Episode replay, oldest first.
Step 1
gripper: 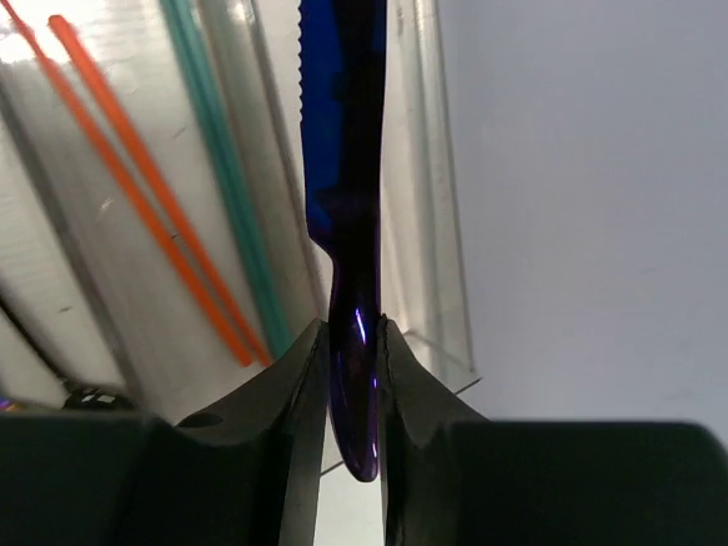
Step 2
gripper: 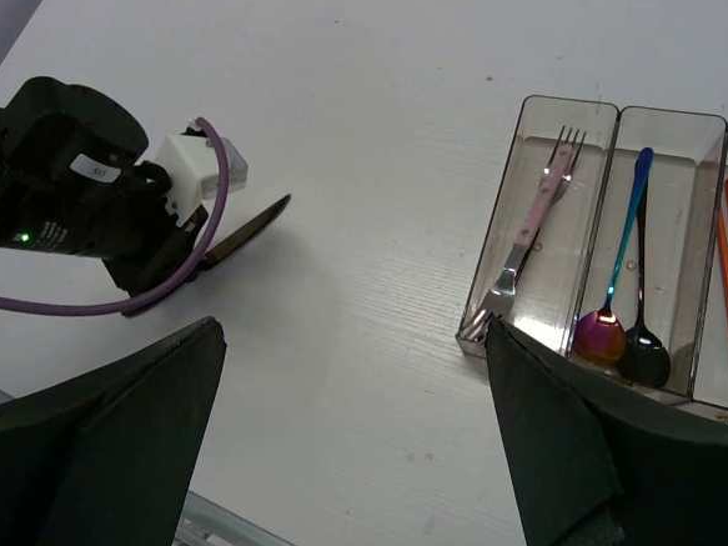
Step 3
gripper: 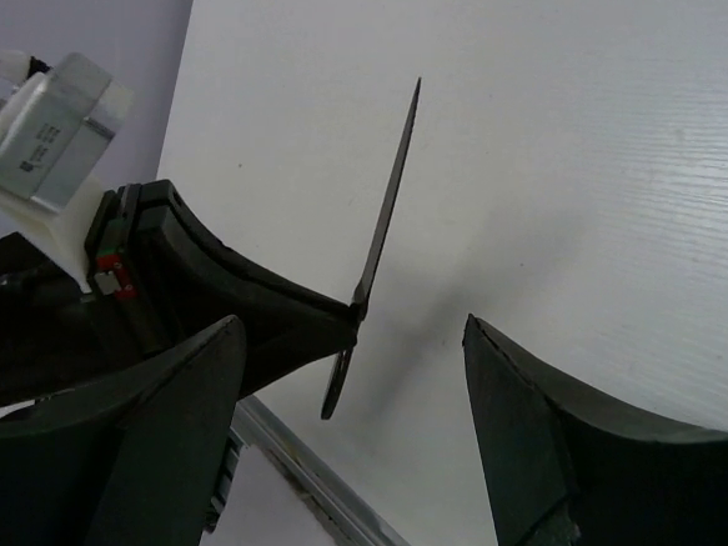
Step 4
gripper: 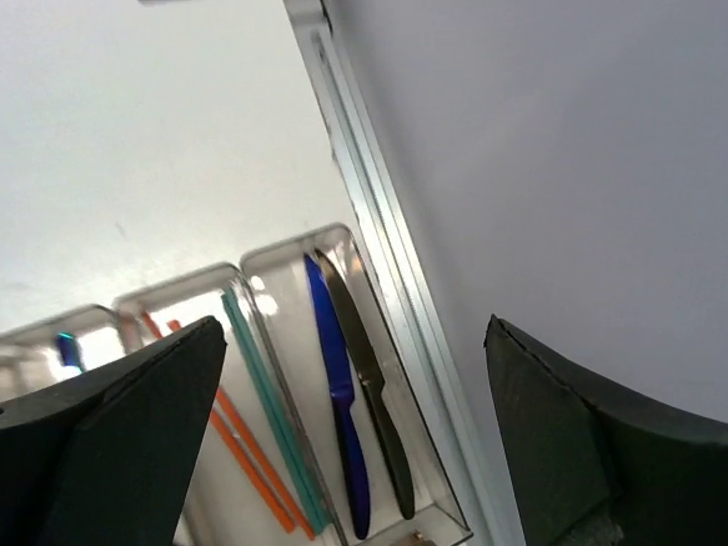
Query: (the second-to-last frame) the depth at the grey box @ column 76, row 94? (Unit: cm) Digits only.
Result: 14.8
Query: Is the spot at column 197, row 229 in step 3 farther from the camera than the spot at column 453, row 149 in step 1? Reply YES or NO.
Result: NO
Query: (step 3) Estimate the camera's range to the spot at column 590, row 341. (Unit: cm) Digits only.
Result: 24.6
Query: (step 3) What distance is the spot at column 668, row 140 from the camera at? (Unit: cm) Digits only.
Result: 22.8
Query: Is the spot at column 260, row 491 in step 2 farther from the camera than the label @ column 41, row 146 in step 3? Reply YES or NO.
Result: YES
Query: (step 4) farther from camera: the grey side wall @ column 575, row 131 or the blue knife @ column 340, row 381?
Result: blue knife
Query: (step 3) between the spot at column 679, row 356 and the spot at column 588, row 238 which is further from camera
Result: spot at column 588, row 238
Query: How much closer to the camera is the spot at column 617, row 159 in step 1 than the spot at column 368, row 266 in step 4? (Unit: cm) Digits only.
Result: 15.9
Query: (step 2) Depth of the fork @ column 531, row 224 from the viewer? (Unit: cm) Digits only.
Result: 40.4
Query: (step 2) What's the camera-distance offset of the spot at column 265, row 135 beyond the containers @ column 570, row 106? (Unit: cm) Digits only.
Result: 14.3
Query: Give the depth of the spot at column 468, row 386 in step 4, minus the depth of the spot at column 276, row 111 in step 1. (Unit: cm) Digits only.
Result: 17.3
